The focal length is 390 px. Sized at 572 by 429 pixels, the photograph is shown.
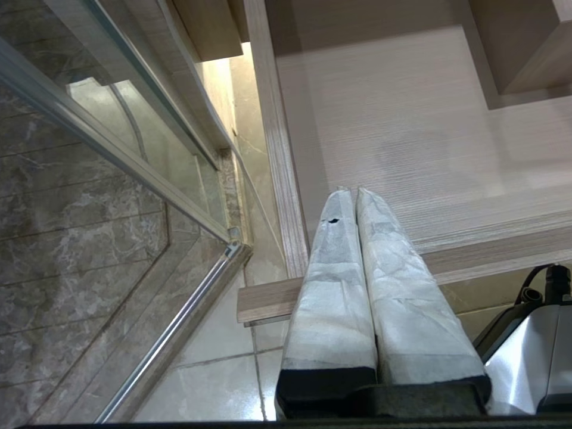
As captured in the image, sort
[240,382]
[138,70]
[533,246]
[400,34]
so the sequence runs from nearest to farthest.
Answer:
[533,246] → [138,70] → [400,34] → [240,382]

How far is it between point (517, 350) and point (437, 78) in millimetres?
303

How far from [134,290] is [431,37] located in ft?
1.809

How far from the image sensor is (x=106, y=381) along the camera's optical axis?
574 millimetres

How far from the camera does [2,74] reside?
0.652 ft

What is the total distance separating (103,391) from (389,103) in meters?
0.555

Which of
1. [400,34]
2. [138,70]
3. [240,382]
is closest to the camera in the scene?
[138,70]

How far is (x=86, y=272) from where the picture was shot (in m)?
0.634

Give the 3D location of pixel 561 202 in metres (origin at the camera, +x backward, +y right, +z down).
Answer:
(-0.384, 0.290, -0.013)

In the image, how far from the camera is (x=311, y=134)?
1.386 ft

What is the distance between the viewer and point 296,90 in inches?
17.27

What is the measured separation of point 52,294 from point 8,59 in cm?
52.5

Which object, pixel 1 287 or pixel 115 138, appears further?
pixel 1 287

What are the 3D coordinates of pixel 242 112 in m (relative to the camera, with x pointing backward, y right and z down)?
(-0.731, -0.083, -0.191)

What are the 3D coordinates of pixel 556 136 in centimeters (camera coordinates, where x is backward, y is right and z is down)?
(-40.4, 29.8, -8.7)

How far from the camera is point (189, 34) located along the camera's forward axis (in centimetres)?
47.5

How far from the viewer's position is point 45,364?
0.598m

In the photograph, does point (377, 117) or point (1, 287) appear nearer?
point (377, 117)

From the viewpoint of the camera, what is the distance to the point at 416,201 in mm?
394

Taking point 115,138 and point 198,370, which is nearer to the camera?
point 115,138

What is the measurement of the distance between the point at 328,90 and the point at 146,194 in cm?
38.8

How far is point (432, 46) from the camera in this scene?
0.441m

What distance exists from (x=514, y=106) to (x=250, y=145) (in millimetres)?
438
